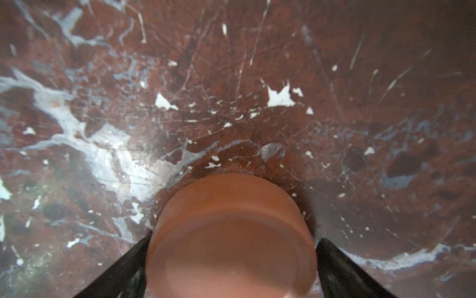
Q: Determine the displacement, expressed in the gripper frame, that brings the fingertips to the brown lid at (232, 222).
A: My fingers reach the brown lid at (232, 222) once I move 0.1 cm left, 3.3 cm up and 1.3 cm back.
